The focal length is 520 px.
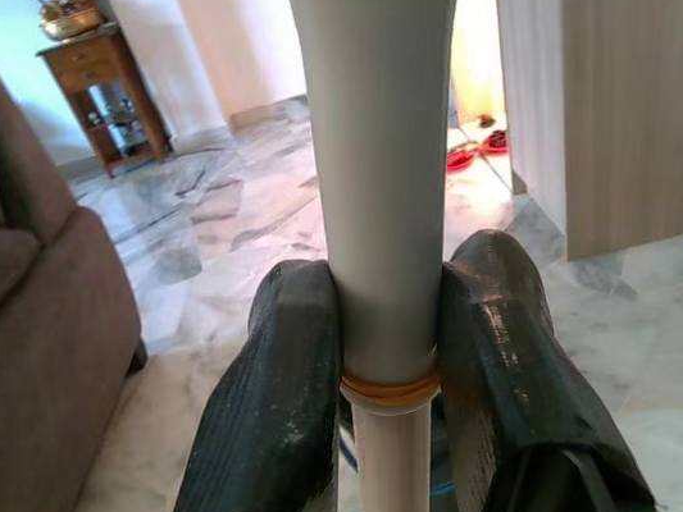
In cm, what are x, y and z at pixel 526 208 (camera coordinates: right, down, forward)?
(54.4, -14.2, 152.3)

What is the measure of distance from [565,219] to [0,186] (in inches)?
47.28

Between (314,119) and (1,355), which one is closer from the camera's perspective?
(314,119)

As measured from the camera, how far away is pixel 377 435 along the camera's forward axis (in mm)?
113

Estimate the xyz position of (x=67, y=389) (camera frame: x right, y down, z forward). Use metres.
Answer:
(-0.512, 0.250, 0.975)

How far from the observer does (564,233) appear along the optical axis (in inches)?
49.11

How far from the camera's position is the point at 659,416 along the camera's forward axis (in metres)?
0.893

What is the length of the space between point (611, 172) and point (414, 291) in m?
1.230

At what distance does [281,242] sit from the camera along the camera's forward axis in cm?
173.2

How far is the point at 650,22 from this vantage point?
97.0cm

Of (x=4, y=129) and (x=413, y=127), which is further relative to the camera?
(x=4, y=129)

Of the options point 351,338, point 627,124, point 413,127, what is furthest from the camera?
point 627,124

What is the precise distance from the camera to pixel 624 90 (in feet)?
3.421

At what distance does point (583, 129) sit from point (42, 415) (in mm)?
1184

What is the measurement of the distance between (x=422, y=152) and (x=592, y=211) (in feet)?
4.159

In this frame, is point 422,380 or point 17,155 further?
point 17,155

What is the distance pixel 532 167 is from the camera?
1.381 metres

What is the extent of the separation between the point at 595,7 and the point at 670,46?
0.185 meters

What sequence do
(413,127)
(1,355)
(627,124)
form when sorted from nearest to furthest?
(413,127) → (1,355) → (627,124)

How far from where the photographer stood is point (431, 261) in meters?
0.087

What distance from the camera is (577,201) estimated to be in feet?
3.889

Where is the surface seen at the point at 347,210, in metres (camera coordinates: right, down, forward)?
(0.001, -0.007, 0.081)

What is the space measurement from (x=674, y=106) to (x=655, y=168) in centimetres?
14.0
